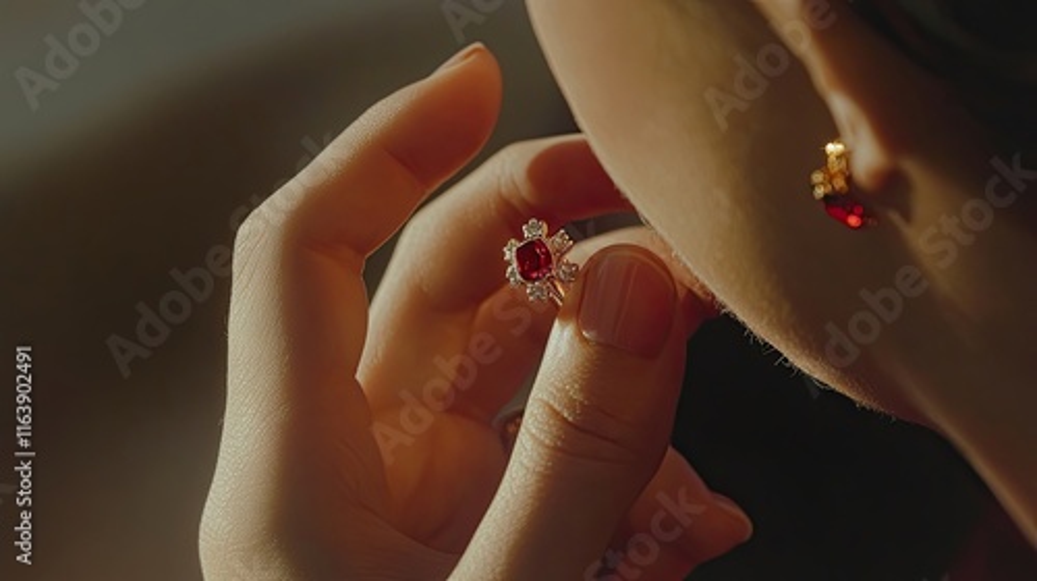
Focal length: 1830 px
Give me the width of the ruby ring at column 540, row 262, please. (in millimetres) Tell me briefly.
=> Roughly 14 millimeters.
